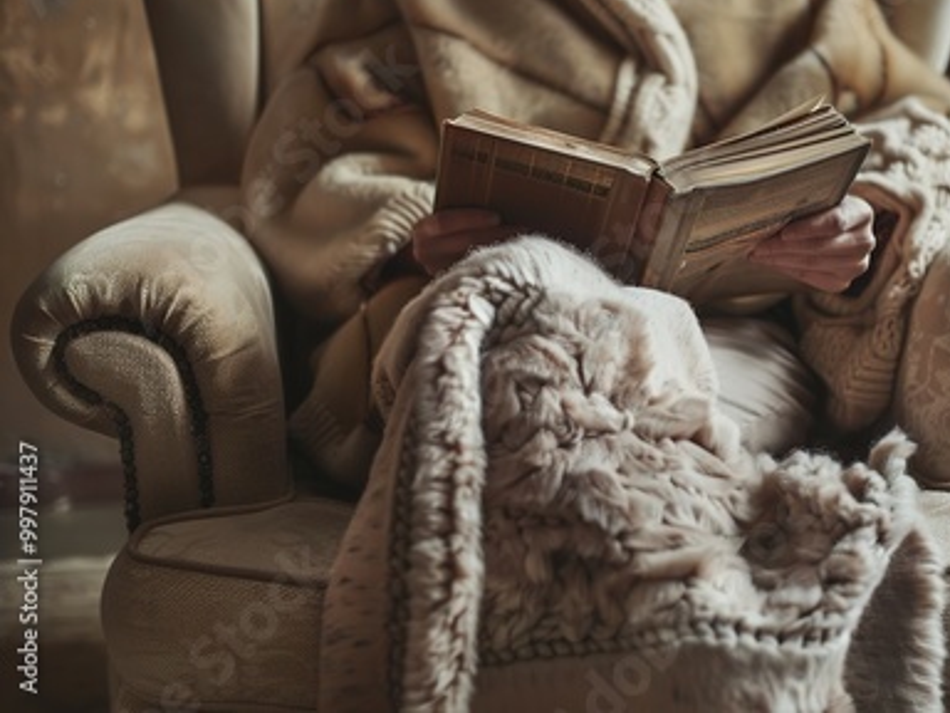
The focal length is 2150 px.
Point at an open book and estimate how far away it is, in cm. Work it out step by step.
Position in the image: (659, 199)
Edge pixels: (441, 184), (837, 199)
Apparent size = sqrt((837 - 441)^2 + (199 - 184)^2) = 396 px
Real size ≈ 30.0 cm
Distance = focal length * real size / apparent size = 2150 * 30.0 / 396 = 162.9 cm
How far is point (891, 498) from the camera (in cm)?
155.4
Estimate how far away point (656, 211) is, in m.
1.612
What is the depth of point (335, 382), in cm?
183.2
